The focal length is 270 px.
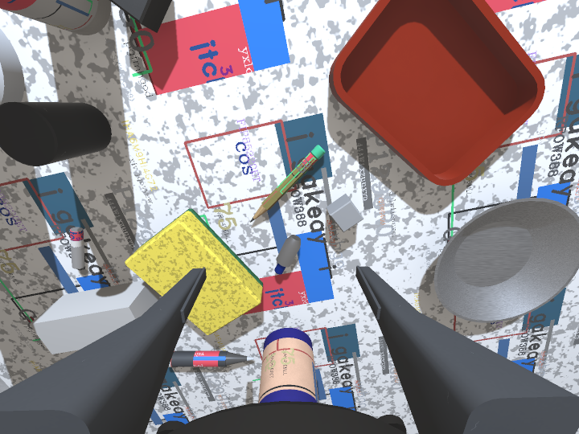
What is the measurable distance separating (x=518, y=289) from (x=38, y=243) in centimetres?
50.9

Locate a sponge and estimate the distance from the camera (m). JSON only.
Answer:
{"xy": [199, 250], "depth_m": 0.243}

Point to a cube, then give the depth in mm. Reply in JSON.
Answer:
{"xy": [344, 213], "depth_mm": 241}

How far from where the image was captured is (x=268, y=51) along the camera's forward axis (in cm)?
21.1

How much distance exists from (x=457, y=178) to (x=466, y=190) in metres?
0.039

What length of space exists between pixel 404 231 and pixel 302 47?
0.633 ft

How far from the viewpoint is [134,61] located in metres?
0.213

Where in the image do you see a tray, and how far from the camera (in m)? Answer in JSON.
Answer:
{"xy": [437, 83], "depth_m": 0.218}

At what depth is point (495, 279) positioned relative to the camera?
0.294 metres

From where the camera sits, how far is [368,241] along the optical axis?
0.278 metres

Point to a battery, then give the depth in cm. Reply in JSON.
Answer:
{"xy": [77, 247], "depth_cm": 26.6}

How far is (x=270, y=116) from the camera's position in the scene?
0.230 meters

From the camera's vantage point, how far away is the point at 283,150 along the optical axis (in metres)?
0.241

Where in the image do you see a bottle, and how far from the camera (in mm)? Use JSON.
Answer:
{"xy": [288, 367], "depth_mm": 273}

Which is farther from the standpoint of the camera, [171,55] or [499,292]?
[499,292]

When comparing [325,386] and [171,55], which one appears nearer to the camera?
[171,55]

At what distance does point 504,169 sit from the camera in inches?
9.86

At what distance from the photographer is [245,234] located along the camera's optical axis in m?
0.273

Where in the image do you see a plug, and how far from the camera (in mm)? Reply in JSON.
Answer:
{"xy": [287, 253], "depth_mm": 264}

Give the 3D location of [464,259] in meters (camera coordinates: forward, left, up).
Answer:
(0.283, -0.185, -0.045)

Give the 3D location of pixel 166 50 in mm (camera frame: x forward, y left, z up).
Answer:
(210, 97, 131)

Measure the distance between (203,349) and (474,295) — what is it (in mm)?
325

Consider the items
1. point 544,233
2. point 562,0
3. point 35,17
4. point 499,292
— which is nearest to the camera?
point 35,17
